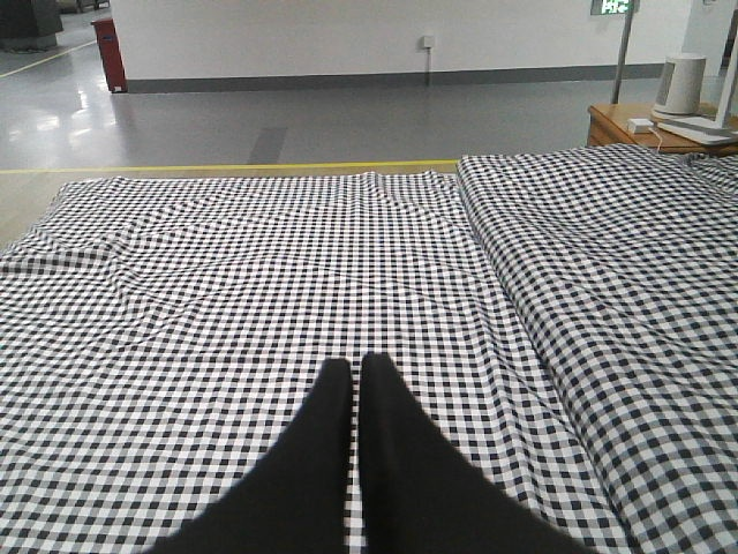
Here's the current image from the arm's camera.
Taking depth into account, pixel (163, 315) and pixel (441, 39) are 418.3 cm apart.
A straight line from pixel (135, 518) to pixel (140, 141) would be 332.1 cm long.
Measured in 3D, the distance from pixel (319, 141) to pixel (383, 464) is 347.7 cm.
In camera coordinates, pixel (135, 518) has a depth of 61.1 cm.
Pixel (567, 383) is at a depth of 70.9 cm.
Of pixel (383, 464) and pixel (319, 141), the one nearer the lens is pixel (383, 464).
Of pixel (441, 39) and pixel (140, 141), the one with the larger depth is pixel (441, 39).
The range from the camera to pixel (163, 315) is 93.9 cm.
